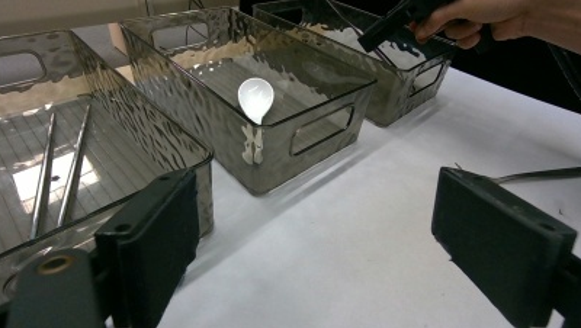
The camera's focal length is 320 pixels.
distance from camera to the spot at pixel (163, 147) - 10 inches.
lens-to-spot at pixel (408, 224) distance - 11 inches.
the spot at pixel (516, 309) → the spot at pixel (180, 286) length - 8 inches.
